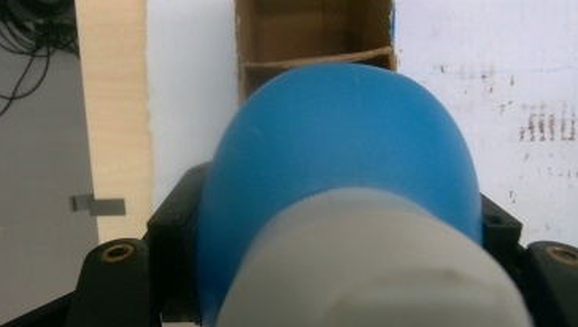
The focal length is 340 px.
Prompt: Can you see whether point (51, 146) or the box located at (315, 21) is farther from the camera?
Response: point (51, 146)

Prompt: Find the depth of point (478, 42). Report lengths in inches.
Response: about 14.7 inches

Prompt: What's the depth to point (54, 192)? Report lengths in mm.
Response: about 976 millimeters

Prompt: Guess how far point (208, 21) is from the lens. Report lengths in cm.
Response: about 36.3 centimeters

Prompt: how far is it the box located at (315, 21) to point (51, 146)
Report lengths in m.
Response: about 0.923 meters

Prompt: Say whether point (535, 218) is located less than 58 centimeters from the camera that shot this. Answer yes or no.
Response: yes

